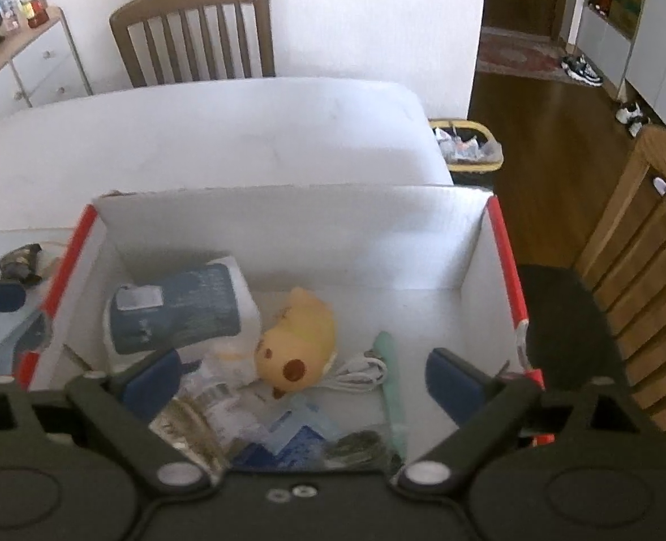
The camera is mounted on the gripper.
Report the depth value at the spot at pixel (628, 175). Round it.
approx. 21 in
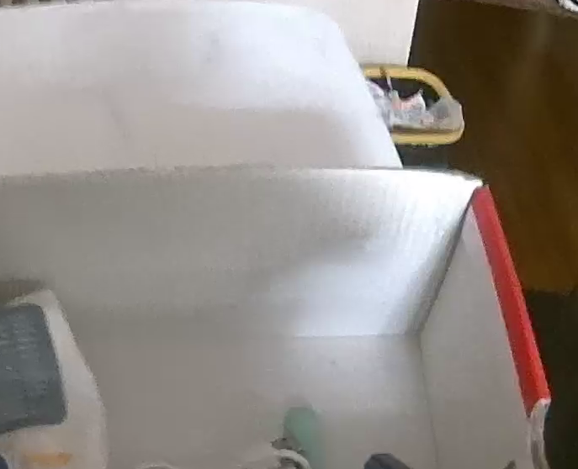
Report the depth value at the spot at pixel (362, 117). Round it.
approx. 16 in
